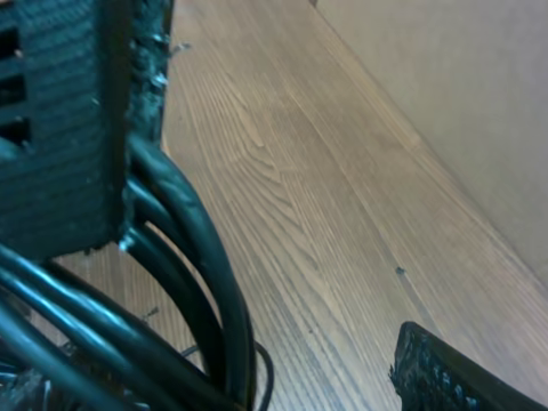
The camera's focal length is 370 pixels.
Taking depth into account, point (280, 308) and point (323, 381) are 7.3 cm apart.
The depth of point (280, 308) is 35.2 cm.
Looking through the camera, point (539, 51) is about 40.6 cm away.
